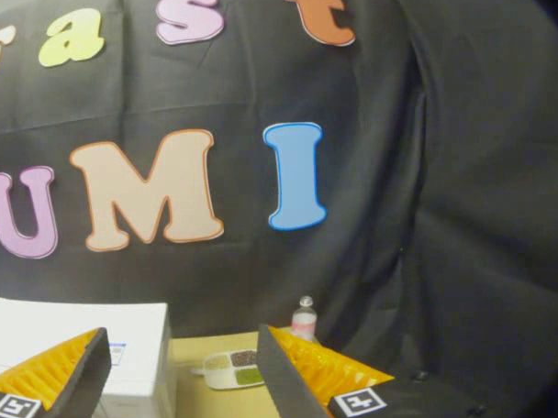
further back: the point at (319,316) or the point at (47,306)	the point at (319,316)
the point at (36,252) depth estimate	58.6 cm
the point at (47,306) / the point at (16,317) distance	7.8 cm
